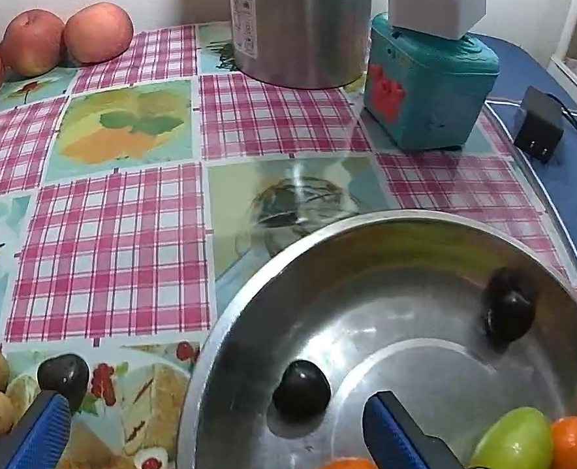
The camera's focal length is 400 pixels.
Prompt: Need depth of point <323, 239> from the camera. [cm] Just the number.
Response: 19.5

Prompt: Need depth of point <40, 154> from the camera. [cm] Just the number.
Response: 27.2

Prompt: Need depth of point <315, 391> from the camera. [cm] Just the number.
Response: 16.4

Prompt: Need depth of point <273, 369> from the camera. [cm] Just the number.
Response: 18.2

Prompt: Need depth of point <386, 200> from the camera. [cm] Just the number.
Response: 25.9

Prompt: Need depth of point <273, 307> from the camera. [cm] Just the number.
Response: 18.3

